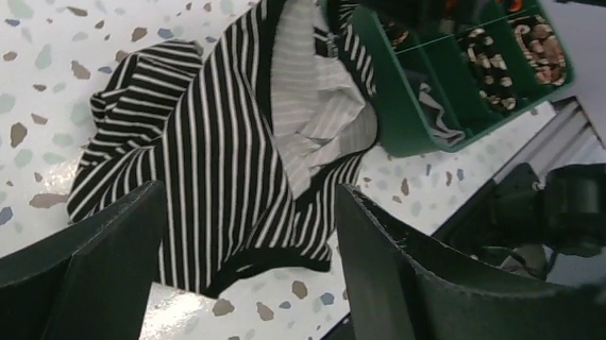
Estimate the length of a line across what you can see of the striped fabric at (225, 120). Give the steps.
Physical size ≈ 23.9 cm
Edge pixels: (179, 40), (311, 268)
Apparent size = √((311 − 179)² + (268 − 40)²) = 263 px
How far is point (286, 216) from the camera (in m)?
0.318
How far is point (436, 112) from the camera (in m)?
0.440
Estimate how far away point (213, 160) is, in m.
0.299
